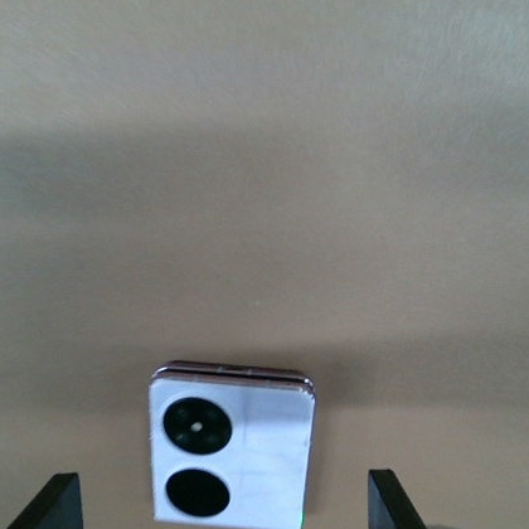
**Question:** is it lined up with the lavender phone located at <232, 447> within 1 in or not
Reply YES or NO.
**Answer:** YES

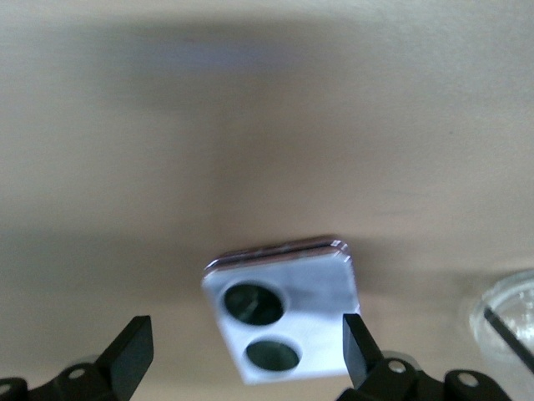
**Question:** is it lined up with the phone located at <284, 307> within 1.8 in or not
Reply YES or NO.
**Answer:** YES

